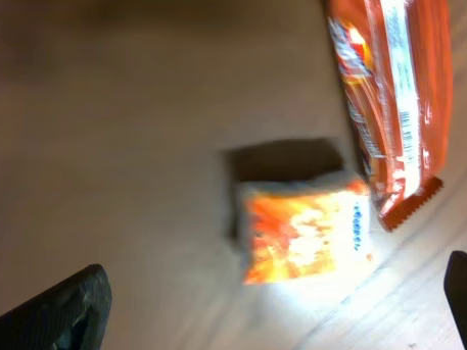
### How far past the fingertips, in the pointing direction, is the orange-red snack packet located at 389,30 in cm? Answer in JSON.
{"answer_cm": 10.5}

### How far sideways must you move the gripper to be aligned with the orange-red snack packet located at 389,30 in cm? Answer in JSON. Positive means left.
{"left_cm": -5.9}

